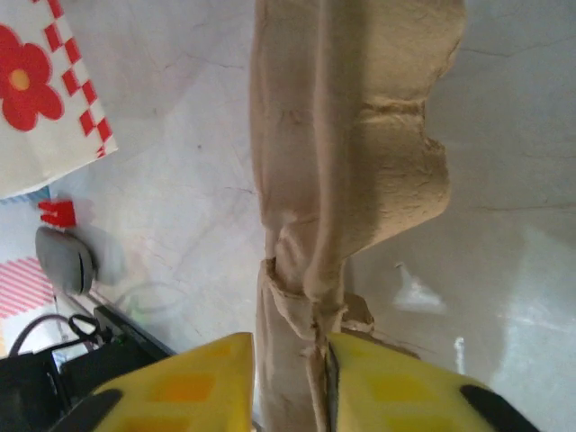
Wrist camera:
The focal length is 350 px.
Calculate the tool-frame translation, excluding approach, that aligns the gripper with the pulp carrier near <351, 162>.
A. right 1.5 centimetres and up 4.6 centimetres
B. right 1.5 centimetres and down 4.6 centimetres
A
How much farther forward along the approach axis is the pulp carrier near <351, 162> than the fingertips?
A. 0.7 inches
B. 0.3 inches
A
